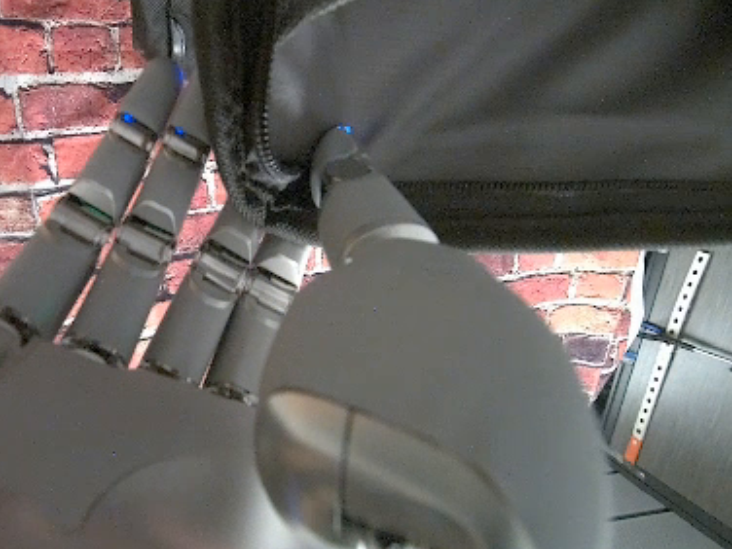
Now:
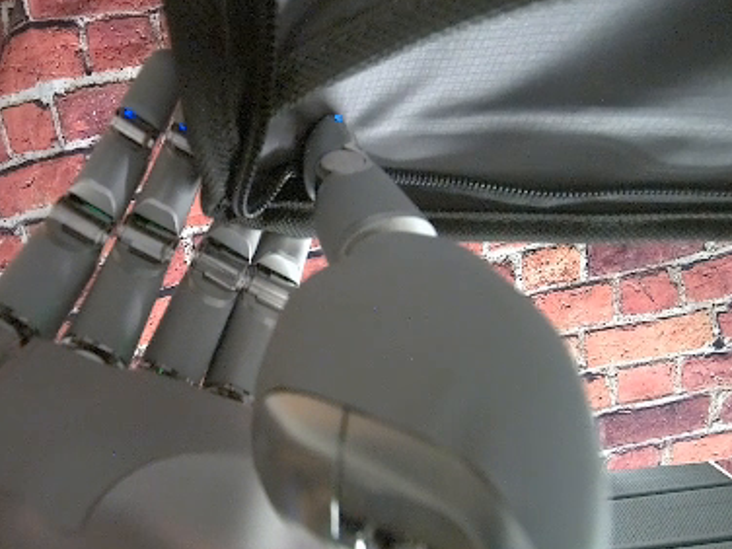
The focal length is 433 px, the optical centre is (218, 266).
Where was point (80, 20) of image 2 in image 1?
[47, 23]
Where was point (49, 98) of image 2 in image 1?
[13, 90]
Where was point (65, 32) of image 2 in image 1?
[31, 32]
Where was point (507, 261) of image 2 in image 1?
hidden
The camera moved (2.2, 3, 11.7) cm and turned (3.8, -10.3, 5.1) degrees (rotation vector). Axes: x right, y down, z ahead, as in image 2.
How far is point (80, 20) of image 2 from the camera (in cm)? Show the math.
Same point in image 1: (47, 23)
Lens distortion: small, but non-square pixels can throw off triangulation
Depth ≈ 54.2 cm
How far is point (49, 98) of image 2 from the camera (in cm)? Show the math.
Same point in image 1: (13, 90)
Lens distortion: small, but non-square pixels can throw off triangulation
Depth ≈ 54.1 cm
